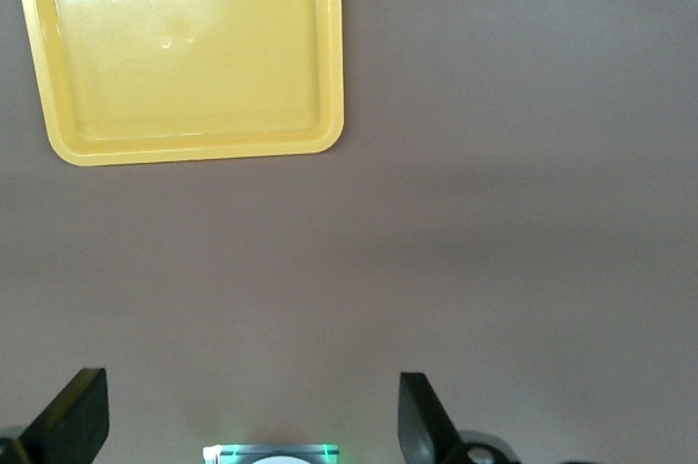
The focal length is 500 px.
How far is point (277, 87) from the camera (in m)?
0.575
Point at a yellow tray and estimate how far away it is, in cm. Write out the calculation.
Position in the image: (182, 18)
Edge pixels: (29, 38), (341, 21)
Size in the image = sqrt((341 - 29)^2 + (38 - 21)^2) = 312 px
Actual size: about 33.4 cm
Depth = focal length * actual size / size in the image = 500 * 33.4 / 312 = 53.5 cm
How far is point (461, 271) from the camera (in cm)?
64.4
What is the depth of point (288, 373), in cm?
68.4
